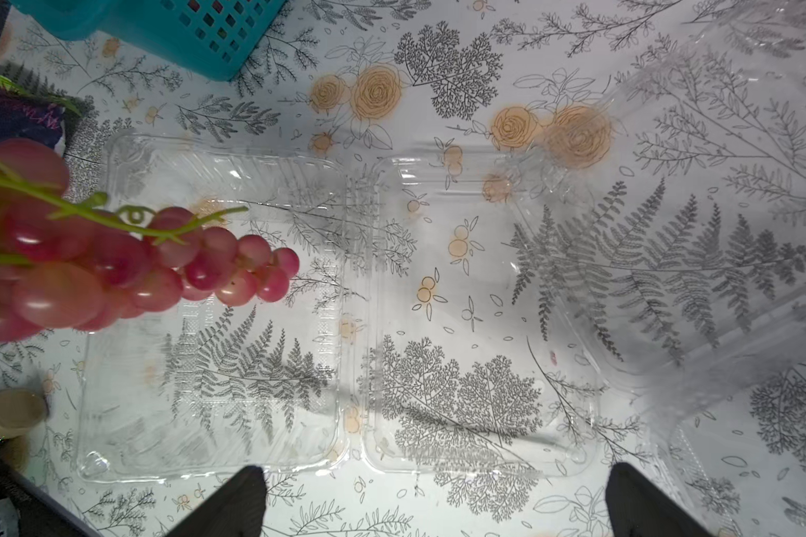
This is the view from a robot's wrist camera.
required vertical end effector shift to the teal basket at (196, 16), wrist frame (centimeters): 13.4 up
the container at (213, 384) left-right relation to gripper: left
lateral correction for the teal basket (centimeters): 16.2 left
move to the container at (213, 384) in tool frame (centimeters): 16.9 left / 9.7 down / 14.5 forward
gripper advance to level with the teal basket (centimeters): 22.3
